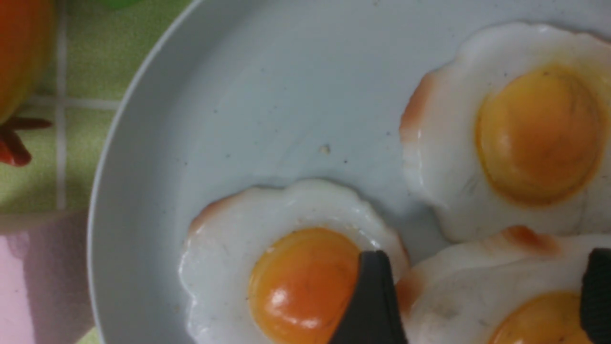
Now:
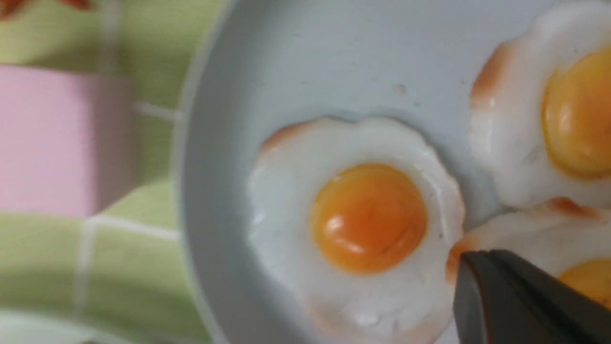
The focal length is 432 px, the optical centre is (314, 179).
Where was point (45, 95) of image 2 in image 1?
out of view
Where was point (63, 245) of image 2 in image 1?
out of view
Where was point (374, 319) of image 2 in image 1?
out of view
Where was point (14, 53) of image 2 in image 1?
out of view
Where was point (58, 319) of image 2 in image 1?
out of view
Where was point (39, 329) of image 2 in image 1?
out of view
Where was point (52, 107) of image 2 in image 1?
out of view
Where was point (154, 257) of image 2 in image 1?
out of view
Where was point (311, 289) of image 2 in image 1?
out of view
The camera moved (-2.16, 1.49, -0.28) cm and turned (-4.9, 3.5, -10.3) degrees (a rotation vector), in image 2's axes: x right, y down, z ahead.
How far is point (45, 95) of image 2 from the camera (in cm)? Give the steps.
Match in image 1: out of view, so can't triangulate
Depth ≈ 9.6 cm
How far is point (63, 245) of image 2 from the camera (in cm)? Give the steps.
Match in image 1: out of view, so can't triangulate
Depth ≈ 14.1 cm
